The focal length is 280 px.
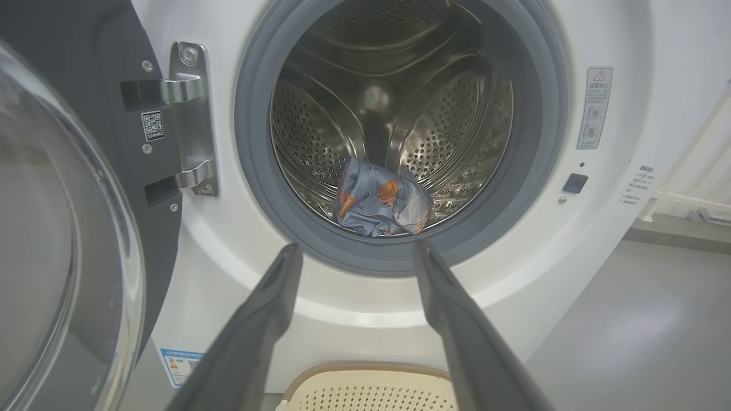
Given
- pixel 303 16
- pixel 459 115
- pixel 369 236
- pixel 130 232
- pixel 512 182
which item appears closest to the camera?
pixel 130 232

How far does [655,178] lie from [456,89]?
0.38 m

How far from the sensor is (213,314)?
361 millimetres

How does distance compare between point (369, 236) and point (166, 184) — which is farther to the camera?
point (369, 236)

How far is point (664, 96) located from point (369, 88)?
1.479 feet

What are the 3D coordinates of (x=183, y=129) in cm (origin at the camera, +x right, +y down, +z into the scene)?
(-16.2, -7.9, 24.2)

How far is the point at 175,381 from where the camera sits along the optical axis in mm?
443

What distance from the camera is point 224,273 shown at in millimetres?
324

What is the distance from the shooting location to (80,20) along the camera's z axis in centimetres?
13.6

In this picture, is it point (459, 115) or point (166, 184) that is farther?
point (459, 115)

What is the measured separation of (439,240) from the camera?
1.246 feet

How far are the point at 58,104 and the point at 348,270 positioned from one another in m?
0.30

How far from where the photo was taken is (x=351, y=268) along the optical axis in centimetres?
35.7

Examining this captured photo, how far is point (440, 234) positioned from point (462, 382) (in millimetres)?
335

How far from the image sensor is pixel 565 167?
302 mm

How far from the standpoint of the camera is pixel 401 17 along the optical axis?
1.636ft

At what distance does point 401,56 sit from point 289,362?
58.0 centimetres

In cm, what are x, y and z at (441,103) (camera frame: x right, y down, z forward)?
(15.8, -24.7, 59.0)

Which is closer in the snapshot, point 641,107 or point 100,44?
point 100,44

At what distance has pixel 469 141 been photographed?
62.9cm

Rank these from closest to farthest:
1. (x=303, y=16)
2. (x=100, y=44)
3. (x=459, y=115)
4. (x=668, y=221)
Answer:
(x=100, y=44), (x=303, y=16), (x=459, y=115), (x=668, y=221)

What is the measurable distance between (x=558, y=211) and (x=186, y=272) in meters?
0.45

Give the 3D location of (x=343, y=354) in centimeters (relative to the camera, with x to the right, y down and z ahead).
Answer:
(-3.5, 20.6, 42.4)
